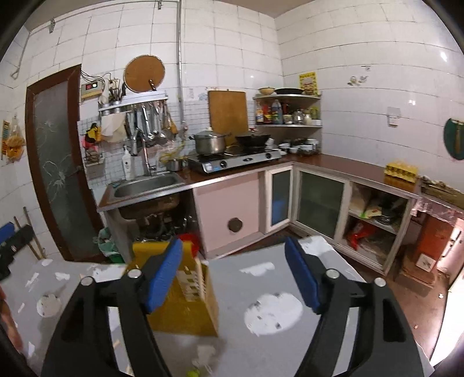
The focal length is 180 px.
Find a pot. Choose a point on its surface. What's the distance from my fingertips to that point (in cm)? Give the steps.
Where the fingertips would meet: at (234, 239), depth ≈ 12.9 cm
Pot: at (210, 141), depth ≈ 124.2 cm
Ahead = object depth − fingertip depth = 124.2 − 12.9 = 111.3 cm
Right of the fingertips ≈ -16.1 cm
Down from the fingertips ≈ -38.3 cm
Total distance = √(ahead² + right² + down²) = √(111.3² + (-16.1)² + (-38.3)²) = 118.8 cm
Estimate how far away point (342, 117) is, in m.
1.435
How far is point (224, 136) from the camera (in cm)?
127.9
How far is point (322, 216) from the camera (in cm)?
136.6
